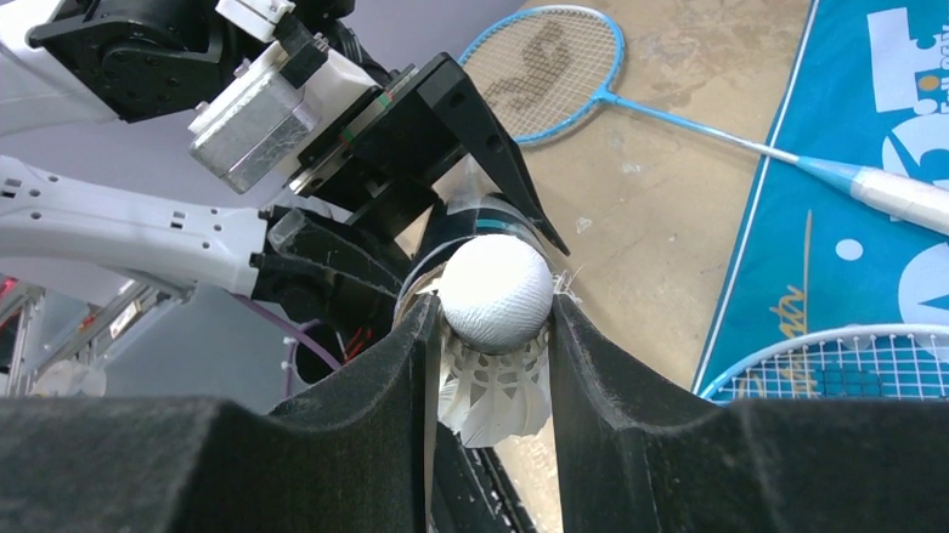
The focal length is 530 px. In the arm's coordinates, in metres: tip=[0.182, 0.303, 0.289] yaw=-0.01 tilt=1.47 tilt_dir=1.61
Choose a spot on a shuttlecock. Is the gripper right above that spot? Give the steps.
Shuttlecock: pixel (497, 278)
Going straight down, the gripper lands at: (496, 303)
Gap right in the image: about 0.009 m
Gap up in the image: about -0.003 m
Image right, in the arm's axes = (cos(yaw), sin(yaw)) = (cos(-0.01), sin(-0.01)) = (1.000, -0.010)
Image up, in the arm's axes = (-sin(yaw), cos(yaw)) = (0.010, 1.000)
Move = gap right * image right + gap up * image up = 0.009 * (1.000, -0.010) + (-0.003) * (0.010, 1.000) = (0.009, -0.003) m
New position = tip + move = (0.182, 0.303) + (0.009, -0.003) = (0.191, 0.300) m
Length of the move = sqrt(0.009^2 + (-0.003)^2) = 0.009 m
Lined up (within 0.02 m)? 0.009 < 0.02, so yes
